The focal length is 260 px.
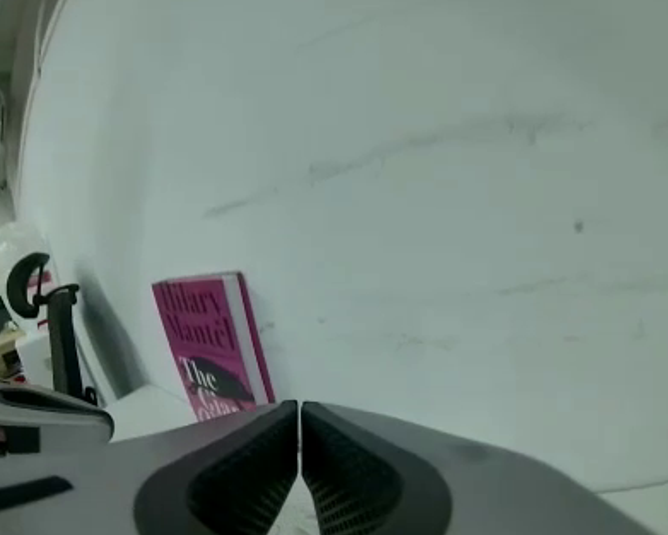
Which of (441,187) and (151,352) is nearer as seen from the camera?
(441,187)

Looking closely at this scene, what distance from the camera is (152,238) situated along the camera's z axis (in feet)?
1.07

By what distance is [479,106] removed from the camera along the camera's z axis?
0.14 metres

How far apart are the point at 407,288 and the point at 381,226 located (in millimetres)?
49

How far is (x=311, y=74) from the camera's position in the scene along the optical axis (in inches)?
7.17

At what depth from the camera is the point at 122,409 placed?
0.38 metres

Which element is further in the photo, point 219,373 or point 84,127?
point 84,127

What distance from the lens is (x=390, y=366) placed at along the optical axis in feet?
0.69

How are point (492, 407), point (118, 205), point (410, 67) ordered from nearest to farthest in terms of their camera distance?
point (410, 67) → point (492, 407) → point (118, 205)

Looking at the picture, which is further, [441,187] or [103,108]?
[103,108]

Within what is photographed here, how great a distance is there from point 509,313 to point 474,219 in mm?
69

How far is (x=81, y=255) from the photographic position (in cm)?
53.7

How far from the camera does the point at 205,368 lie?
289mm

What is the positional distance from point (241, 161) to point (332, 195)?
3.99 inches

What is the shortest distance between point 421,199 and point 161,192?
317 millimetres

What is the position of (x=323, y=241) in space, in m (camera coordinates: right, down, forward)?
(-0.008, -0.021, 0.213)

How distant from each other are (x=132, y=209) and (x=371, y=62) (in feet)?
1.31

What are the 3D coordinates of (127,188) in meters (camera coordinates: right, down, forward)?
(-0.332, -0.135, 0.336)

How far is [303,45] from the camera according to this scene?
7.00 inches

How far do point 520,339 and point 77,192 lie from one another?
87.2cm

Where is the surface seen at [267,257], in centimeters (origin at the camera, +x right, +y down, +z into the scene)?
(-6.4, -1.0, 24.1)

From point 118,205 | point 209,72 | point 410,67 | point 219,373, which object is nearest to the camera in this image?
point 410,67

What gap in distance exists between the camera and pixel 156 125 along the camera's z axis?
273 millimetres
